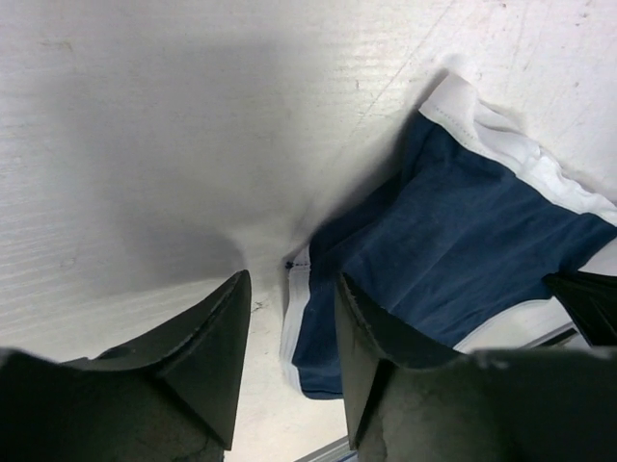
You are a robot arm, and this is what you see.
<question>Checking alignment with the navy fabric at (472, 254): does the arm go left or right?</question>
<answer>From what I can see, right.</answer>
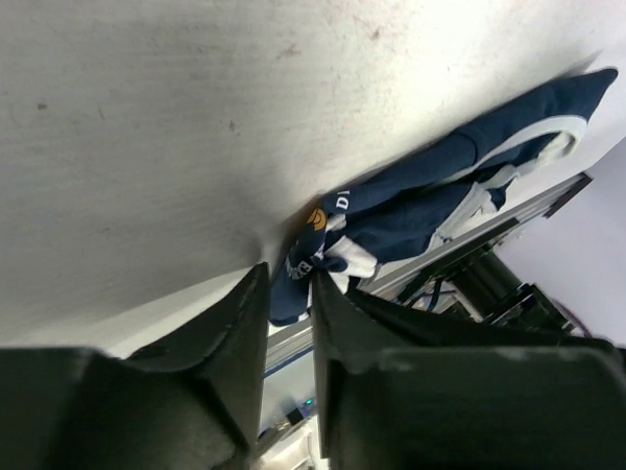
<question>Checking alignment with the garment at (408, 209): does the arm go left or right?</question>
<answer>From what I can see, right.</answer>
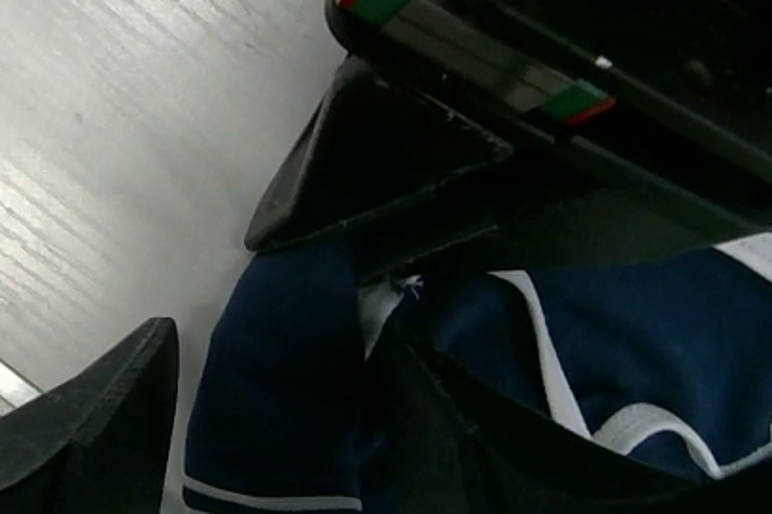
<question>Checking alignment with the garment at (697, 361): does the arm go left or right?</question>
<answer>From what I can see, right.</answer>
